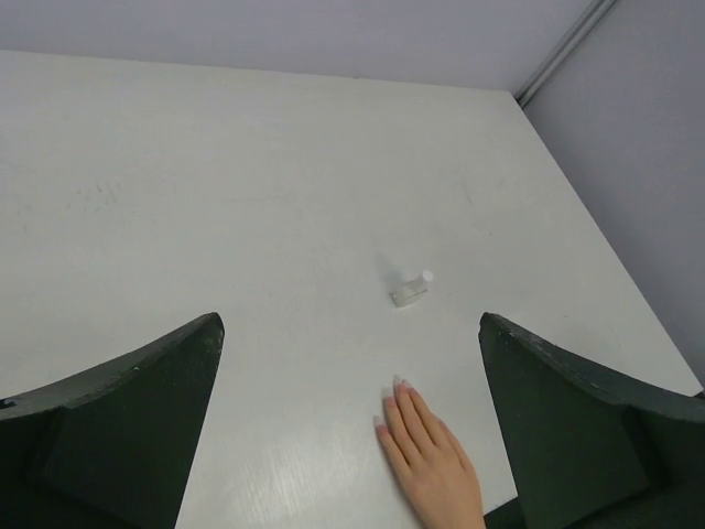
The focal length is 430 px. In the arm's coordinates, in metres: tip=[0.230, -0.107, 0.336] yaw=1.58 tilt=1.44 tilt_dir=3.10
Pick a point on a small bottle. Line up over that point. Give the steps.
Small bottle: pixel (408, 292)
Going straight down, the gripper lands at: (229, 456)
Error right in the picture ~ 0.193 m
Error up in the picture ~ 0.204 m
Picture right, in the arm's axes = (cos(yaw), sin(yaw)) = (cos(1.58), sin(1.58)) = (-0.009, 1.000)
Picture up, in the arm's axes = (-sin(yaw), cos(yaw)) = (-1.000, -0.009)
Move = error right * picture right + error up * picture up = 0.193 * (-0.009, 1.000) + 0.204 * (-1.000, -0.009) = (-0.206, 0.191) m
Goal = tip + move = (0.230, -0.107) + (-0.206, 0.191) = (0.024, 0.084) m
Distance to move = sqrt((-0.206)**2 + 0.191**2) = 0.281 m
Lined up already (within 0.02 m)? 0.281 >= 0.02, so no
